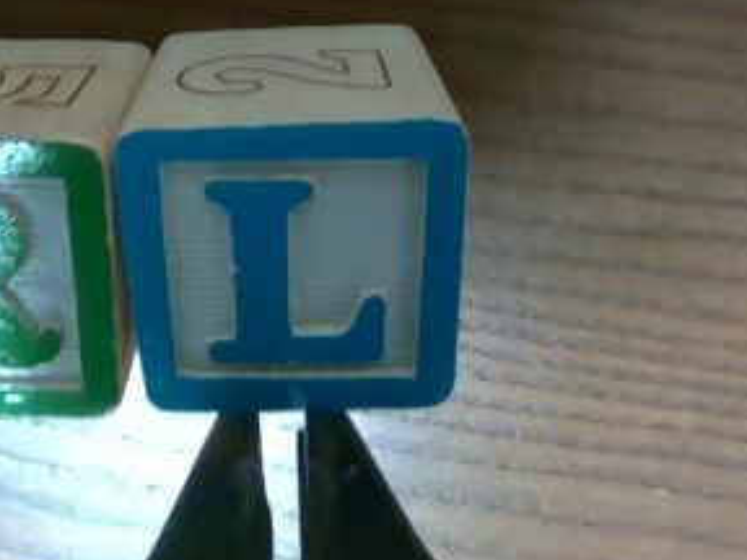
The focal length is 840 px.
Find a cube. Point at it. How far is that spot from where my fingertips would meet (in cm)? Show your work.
Where the fingertips would meet: at (257, 468), depth ≈ 9.5 cm
Cube: at (294, 146), depth ≈ 7.1 cm
Ahead = object depth - fingertip depth = 7.1 - 9.5 = -2.4 cm
Right of the fingertips ≈ 0.3 cm
Down from the fingertips ≈ -3.6 cm
Distance = √(ahead² + right² + down²) = √((-2.4)² + 0.3² + (-3.6)²) = 4.3 cm
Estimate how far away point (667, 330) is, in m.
0.113
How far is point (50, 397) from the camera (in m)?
0.082
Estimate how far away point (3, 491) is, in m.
0.129
